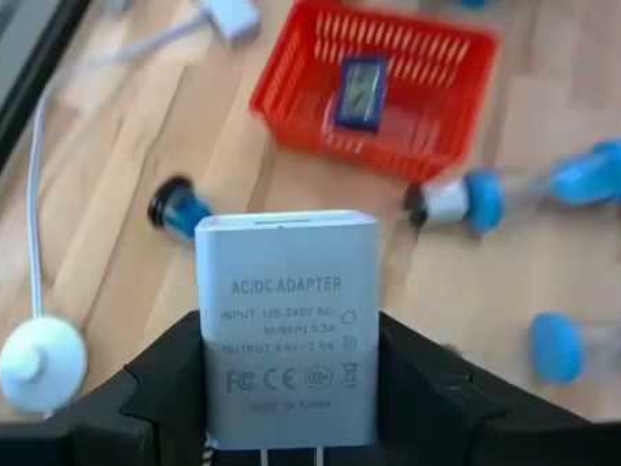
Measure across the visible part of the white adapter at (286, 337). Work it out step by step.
Real span ≈ 3.4 cm
Edge pixels: (203, 337), (377, 337)
Apparent span = 377 - 203 = 174 px
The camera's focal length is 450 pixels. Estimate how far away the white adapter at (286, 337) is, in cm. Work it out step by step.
Distance = focal length × real span / apparent span = 450 × 3.4 / 174 = 8.8 cm
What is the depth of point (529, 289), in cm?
30.7
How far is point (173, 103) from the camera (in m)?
0.398
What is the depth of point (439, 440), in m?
0.070
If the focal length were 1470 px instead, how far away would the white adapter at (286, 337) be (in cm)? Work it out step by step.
Distance = focal length × real span / apparent span = 1470 × 3.4 / 174 = 28.7 cm
